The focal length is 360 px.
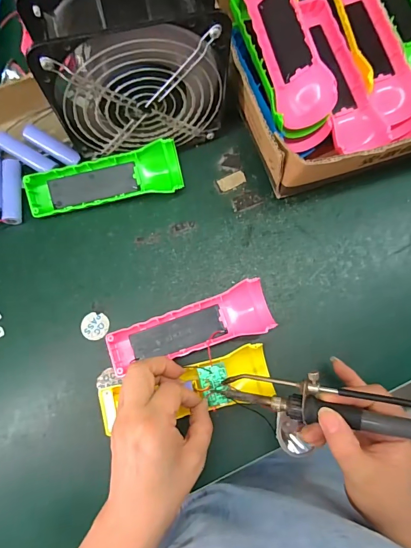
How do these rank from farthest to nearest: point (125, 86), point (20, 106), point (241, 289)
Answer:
point (20, 106) → point (241, 289) → point (125, 86)

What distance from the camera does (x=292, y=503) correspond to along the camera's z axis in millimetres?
266

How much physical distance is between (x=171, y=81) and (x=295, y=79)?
0.381 feet

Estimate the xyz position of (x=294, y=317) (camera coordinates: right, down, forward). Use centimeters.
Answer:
(8.9, 4.4, 35.6)

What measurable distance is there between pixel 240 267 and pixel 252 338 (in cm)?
7.3

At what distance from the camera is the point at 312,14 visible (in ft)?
1.176

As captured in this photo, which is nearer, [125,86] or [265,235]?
[125,86]

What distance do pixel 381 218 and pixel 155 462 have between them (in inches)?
12.65

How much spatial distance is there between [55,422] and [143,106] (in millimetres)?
299

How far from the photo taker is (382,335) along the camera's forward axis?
0.362 metres

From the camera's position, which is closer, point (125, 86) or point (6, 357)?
point (125, 86)

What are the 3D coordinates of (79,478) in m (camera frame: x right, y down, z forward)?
(-0.117, 0.190, 0.327)

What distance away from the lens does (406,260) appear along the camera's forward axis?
372mm

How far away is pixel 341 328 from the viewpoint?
1.179 feet

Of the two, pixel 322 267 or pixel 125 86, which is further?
pixel 322 267

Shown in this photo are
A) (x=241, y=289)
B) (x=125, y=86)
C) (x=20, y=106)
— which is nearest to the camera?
(x=125, y=86)

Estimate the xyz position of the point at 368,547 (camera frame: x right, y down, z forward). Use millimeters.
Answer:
(97, 163, 206)

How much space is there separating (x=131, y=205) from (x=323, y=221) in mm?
203

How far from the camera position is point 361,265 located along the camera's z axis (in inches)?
14.54

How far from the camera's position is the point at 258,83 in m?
0.348

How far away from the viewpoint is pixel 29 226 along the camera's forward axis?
0.381m

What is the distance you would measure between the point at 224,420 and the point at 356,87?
33.9cm

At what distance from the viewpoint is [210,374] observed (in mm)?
319
